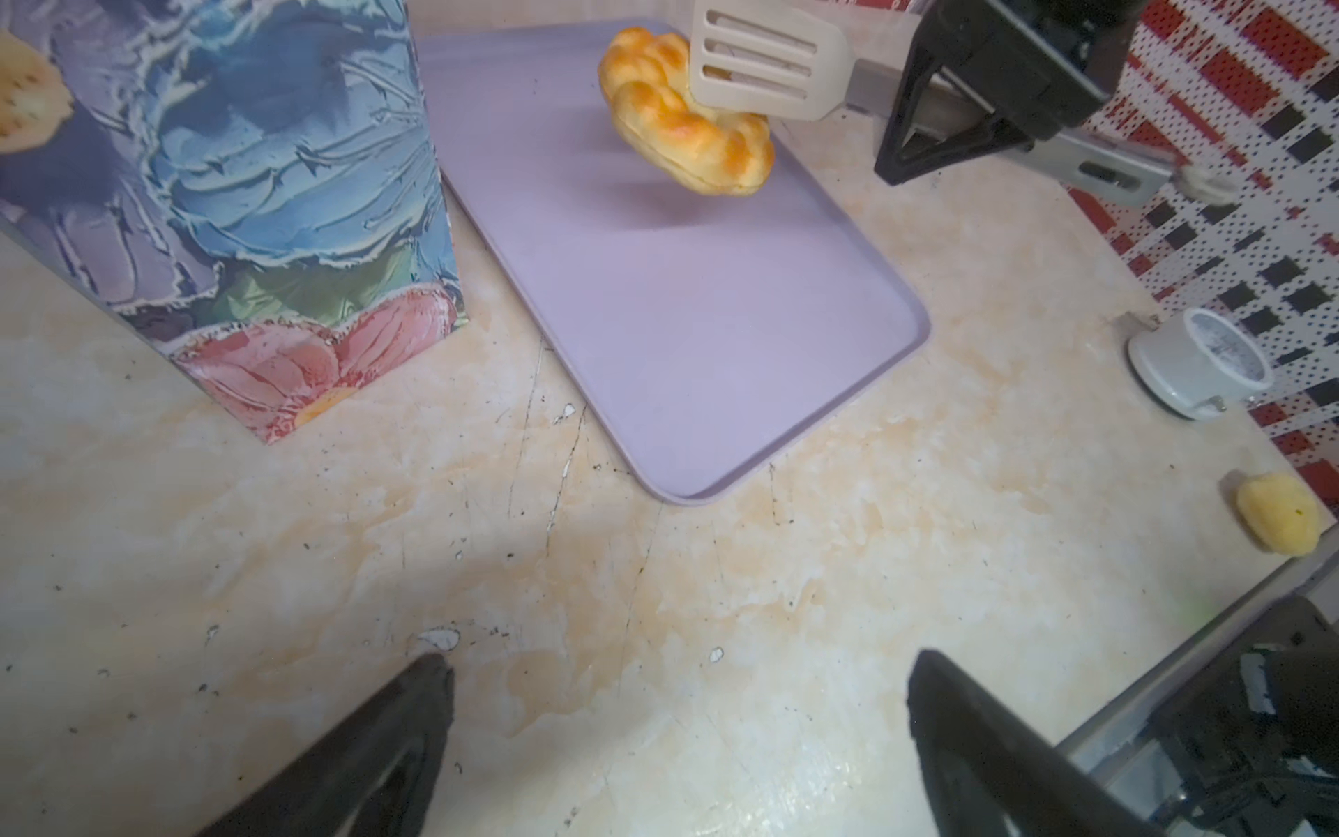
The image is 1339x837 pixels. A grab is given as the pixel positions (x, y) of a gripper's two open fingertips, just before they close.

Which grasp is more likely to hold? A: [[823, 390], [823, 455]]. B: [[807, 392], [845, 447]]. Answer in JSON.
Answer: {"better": "B", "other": "off_balance"}

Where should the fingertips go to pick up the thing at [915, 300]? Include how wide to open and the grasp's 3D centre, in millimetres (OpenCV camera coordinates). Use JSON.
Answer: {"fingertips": [[808, 386], [854, 446]], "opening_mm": 46, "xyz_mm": [98, 2, 306]}

